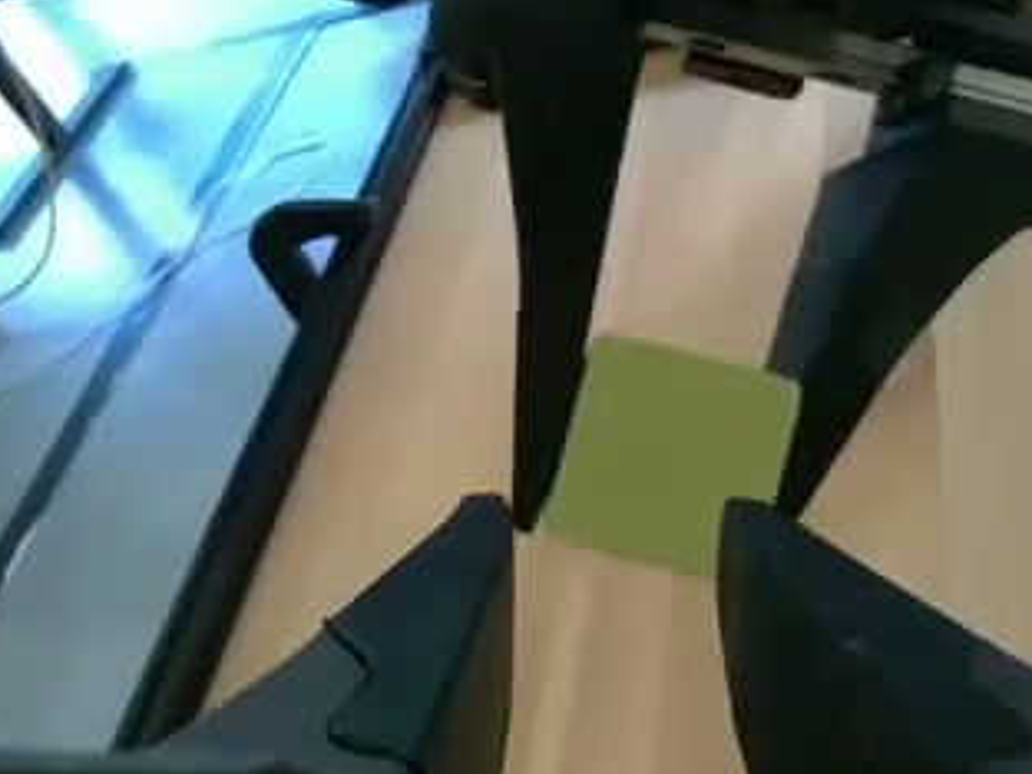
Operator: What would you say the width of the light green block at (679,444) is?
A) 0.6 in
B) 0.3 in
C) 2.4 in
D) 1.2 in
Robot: D) 1.2 in
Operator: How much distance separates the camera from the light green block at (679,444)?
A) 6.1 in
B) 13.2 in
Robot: A) 6.1 in
